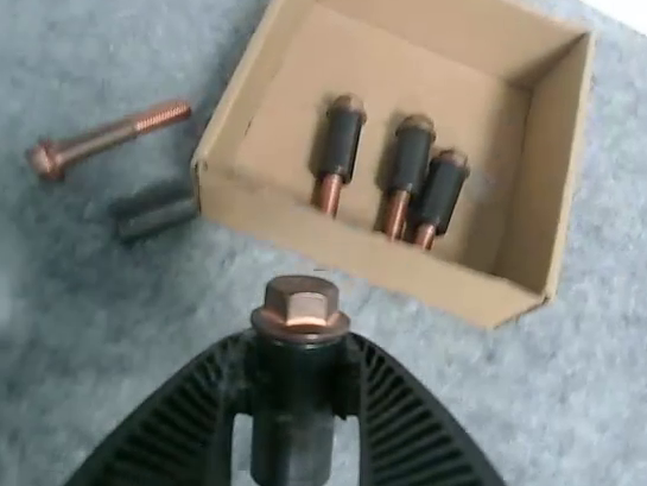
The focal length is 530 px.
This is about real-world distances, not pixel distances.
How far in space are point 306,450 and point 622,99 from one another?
32.0 cm

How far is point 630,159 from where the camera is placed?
0.314 metres

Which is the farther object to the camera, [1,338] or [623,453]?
[623,453]

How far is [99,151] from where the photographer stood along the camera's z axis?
0.803 feet

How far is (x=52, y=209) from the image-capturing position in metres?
0.236

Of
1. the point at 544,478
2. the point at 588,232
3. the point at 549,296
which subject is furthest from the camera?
the point at 588,232

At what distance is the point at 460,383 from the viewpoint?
242mm

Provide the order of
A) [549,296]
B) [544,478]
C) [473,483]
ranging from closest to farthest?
1. [473,483]
2. [549,296]
3. [544,478]

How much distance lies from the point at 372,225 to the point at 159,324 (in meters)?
0.109

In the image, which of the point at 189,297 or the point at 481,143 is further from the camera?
the point at 481,143

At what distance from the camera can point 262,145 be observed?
267 mm

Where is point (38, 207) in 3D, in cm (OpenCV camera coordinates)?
(-12.4, -1.6, 23.5)

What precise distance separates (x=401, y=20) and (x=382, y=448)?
0.266 m

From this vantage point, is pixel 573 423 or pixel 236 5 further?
pixel 236 5

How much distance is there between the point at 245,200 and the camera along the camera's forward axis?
0.217 meters

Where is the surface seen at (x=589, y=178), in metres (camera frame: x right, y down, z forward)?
(0.150, -0.036, 0.303)

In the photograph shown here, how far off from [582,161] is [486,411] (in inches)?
6.25

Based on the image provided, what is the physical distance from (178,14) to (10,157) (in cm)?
11.6

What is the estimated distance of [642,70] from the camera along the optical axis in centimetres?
34.4

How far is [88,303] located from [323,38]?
0.187 metres

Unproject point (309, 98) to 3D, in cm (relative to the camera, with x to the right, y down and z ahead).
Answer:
(-0.8, -7.7, 28.4)

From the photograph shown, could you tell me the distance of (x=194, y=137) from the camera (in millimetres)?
264

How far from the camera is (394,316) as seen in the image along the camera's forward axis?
249 mm
